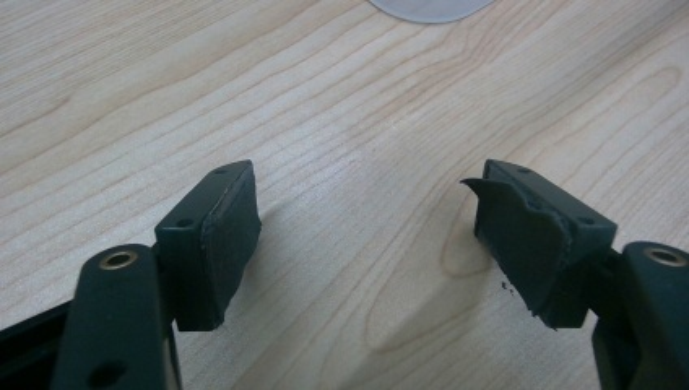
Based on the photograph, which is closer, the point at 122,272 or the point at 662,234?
the point at 122,272

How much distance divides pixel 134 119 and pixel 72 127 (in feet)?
0.072

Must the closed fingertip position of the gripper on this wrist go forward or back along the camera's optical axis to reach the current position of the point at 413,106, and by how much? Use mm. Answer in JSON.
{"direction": "forward", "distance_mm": 19}

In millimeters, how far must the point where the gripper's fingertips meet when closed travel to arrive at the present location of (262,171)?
40

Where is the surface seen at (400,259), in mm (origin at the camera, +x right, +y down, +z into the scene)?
(17, 20, 109)

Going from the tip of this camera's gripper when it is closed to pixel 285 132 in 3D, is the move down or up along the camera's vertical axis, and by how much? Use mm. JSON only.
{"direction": "up", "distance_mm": 24}

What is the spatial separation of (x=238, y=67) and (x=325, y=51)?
0.115 ft

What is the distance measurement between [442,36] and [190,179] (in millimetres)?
113

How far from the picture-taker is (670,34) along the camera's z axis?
0.147 meters

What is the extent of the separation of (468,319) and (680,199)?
3.41 inches

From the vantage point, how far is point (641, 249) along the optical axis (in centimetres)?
6.6

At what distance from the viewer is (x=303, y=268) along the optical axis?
108mm

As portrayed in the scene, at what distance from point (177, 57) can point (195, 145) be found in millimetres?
42

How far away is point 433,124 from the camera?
128 millimetres

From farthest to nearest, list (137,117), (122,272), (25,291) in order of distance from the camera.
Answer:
(137,117) → (25,291) → (122,272)

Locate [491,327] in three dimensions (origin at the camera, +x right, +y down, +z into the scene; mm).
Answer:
(42, 38, 101)

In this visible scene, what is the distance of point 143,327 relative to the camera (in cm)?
5.2

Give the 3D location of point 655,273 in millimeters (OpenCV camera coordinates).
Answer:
(54, 14, 61)

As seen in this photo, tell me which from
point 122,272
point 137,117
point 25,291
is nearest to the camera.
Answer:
point 122,272

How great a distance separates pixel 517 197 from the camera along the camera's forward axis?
81mm

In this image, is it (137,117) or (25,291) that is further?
(137,117)

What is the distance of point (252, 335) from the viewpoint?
100 millimetres

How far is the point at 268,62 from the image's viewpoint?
13.8 cm

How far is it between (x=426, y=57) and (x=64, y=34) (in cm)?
14.8

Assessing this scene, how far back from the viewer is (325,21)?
0.147m

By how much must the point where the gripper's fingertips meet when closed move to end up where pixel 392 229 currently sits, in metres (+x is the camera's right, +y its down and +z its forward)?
(0.005, 0.009, 0.001)

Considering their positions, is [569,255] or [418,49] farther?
[418,49]
